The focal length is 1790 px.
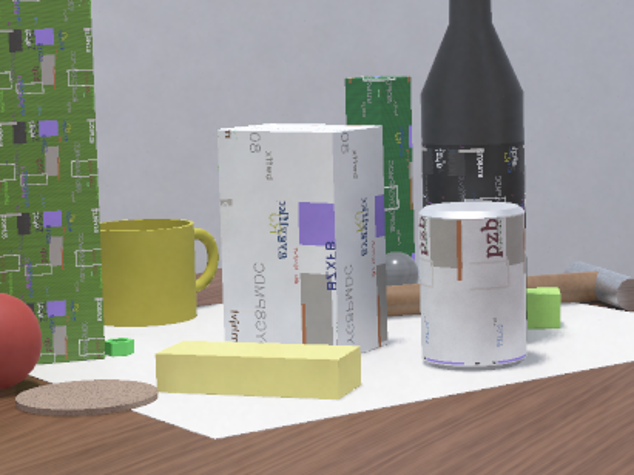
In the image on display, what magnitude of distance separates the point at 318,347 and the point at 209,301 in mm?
392

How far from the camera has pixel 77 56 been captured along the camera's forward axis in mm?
1282

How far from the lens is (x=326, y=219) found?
1.267m

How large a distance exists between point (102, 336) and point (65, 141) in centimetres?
14.5

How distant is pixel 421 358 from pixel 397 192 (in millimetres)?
321

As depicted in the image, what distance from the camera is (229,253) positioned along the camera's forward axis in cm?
132.0

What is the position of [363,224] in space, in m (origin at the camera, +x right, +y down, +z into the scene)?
(0.034, -0.009, 1.294)

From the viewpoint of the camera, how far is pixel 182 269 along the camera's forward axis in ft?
4.776

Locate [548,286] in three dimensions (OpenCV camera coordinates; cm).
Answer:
(19.1, 4.0, 147.2)

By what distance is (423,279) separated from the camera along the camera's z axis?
48.76 inches

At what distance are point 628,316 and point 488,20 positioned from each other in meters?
0.282

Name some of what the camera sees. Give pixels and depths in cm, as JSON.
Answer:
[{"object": "box", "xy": [303, 235], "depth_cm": 128.0}, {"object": "block", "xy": [259, 369], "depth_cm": 116.3}, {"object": "coaster", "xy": [87, 397], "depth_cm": 116.3}]

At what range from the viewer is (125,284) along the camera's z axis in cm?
144.1

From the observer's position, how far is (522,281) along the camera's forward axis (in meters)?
1.233

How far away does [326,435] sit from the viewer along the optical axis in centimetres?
105.5
